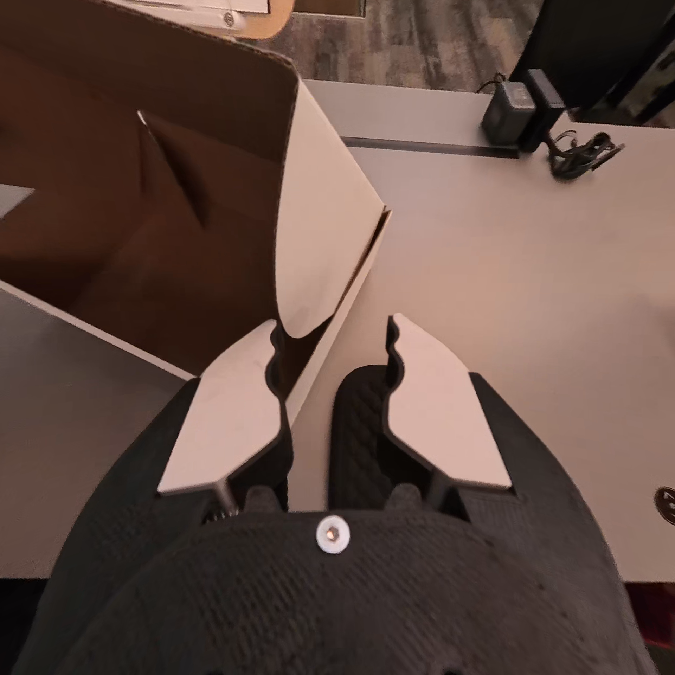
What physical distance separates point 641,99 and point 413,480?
2.972 m

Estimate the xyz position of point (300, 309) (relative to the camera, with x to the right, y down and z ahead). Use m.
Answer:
(-0.021, -0.016, 0.164)

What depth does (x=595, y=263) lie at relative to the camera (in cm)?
40.9

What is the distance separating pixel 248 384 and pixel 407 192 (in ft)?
1.466

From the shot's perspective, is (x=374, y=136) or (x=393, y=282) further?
(x=374, y=136)

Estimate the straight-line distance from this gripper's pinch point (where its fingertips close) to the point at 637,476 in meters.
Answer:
0.390

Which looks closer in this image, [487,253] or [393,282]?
[393,282]

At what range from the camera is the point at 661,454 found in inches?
12.30

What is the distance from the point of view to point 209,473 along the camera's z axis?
0.064 metres

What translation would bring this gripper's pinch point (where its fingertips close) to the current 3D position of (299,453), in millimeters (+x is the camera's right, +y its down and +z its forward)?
(-38, 127, 147)

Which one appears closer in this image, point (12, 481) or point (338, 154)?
point (338, 154)

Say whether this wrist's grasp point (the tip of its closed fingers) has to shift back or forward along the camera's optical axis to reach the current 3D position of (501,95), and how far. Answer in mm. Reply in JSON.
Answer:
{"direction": "forward", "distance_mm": 313}

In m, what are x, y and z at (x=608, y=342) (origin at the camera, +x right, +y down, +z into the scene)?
(0.346, 0.007, 0.361)

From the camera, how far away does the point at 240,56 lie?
0.375 ft

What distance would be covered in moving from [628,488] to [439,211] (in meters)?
0.402

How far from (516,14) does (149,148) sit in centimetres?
334.8

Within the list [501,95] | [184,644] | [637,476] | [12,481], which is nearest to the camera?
[184,644]

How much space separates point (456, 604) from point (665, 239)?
655mm

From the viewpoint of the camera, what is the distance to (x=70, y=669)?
0.037 m

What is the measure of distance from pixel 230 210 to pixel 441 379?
0.378 m

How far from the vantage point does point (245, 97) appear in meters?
0.148

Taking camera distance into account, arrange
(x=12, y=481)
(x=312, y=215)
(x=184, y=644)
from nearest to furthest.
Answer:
(x=184, y=644)
(x=312, y=215)
(x=12, y=481)

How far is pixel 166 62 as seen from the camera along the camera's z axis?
0.150 m

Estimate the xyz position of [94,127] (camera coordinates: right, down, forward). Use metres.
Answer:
(-0.228, -0.197, 0.266)

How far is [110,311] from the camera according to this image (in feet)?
1.088

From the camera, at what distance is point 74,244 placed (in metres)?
0.312

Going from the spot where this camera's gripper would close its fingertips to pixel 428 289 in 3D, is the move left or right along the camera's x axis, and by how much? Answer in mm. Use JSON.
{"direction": "right", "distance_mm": 122}
